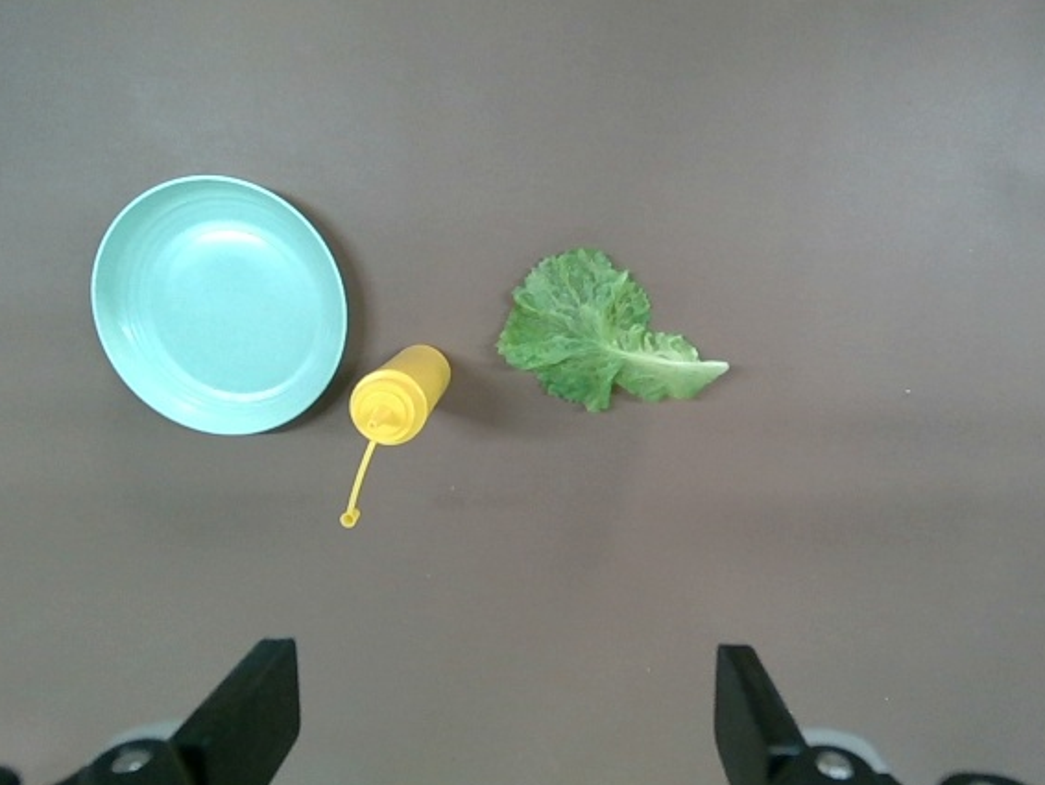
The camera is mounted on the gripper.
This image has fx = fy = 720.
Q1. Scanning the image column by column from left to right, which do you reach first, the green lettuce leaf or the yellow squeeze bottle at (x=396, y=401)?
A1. the yellow squeeze bottle

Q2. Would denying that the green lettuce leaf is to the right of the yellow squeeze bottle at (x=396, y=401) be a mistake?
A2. yes

